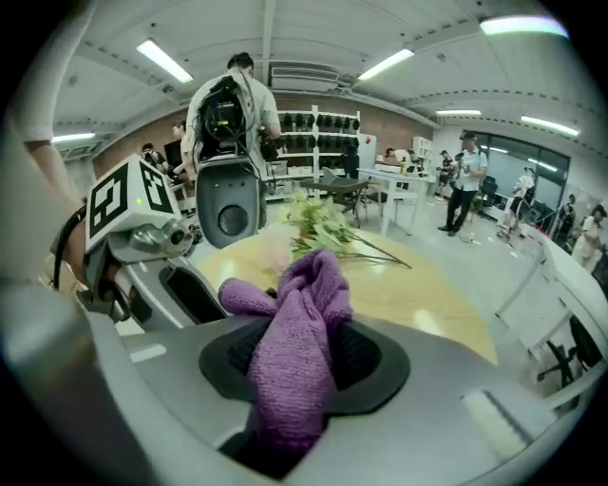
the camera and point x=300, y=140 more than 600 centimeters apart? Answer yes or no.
no

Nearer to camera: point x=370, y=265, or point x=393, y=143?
Point x=370, y=265 is closer to the camera.

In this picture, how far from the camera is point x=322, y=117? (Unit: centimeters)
Roughly 240 centimeters from the viewpoint.

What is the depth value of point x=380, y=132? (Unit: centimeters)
It's 325 centimeters away.

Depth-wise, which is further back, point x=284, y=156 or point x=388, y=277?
Farther: point x=284, y=156

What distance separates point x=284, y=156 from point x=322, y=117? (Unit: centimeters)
Roughly 114 centimeters in a straight line.

